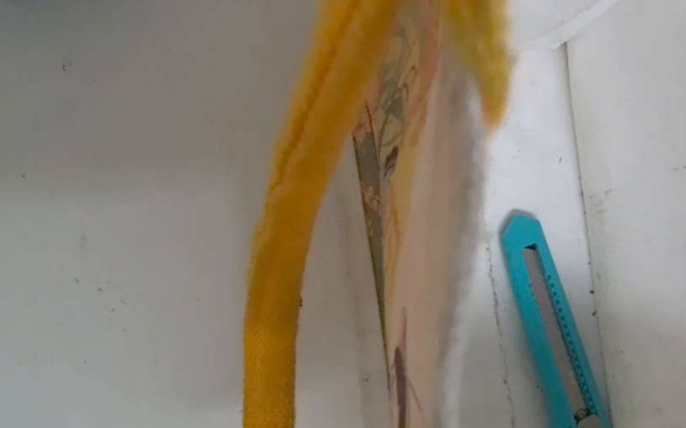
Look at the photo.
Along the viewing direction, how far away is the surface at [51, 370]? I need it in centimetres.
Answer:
26.1 centimetres
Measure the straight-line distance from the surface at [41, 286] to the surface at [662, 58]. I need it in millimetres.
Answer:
287 millimetres
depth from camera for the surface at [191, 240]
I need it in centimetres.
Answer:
27.2 centimetres
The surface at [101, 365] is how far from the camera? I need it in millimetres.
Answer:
263 millimetres
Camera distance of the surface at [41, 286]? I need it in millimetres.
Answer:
264 millimetres
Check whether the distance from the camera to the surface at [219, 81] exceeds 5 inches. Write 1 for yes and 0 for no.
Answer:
1
